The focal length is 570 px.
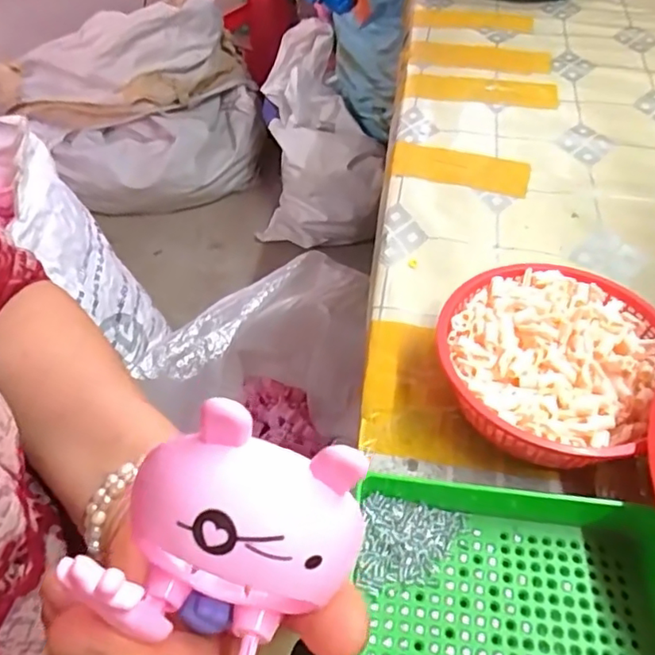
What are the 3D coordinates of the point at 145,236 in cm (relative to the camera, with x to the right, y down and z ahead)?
(-45.0, -22.8, 140.7)

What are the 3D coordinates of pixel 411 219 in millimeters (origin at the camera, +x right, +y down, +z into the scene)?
(69, -90, 469)

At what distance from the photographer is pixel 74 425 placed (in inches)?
11.24

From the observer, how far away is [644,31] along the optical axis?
2.356 feet

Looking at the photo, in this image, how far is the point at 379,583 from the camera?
0.277 meters

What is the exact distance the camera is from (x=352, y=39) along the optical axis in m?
1.156

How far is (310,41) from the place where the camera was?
1.369 m

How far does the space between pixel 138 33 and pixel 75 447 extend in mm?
1366

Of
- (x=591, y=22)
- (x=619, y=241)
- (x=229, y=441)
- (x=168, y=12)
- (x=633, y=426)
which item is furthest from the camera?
(x=168, y=12)

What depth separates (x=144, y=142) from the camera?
1397mm

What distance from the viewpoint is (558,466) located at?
31.5 centimetres

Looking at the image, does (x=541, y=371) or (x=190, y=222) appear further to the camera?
(x=190, y=222)

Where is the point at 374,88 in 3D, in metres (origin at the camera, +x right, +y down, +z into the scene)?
(0.098, -0.502, 1.187)

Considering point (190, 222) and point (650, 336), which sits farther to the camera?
point (190, 222)

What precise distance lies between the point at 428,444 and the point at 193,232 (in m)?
1.217

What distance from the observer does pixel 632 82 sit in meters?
0.615

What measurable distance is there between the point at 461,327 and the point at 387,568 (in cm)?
14.1

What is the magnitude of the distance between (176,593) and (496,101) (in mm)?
599

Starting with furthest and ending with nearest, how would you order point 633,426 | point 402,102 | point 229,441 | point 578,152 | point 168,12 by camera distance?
point 168,12
point 402,102
point 578,152
point 633,426
point 229,441

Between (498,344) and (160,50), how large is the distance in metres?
1.357

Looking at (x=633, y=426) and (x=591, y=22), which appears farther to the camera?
(x=591, y=22)

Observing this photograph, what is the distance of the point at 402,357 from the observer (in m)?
0.373

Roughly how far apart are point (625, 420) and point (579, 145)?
33.3 centimetres
